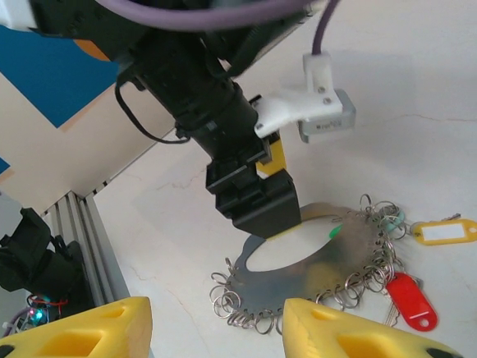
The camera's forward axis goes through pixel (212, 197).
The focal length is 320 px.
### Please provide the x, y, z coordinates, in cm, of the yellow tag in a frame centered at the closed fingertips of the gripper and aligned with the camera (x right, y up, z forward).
[20.1, 0.2, 18.5]

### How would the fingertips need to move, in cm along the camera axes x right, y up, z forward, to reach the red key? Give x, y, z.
[15.5, -4.8, 15.8]

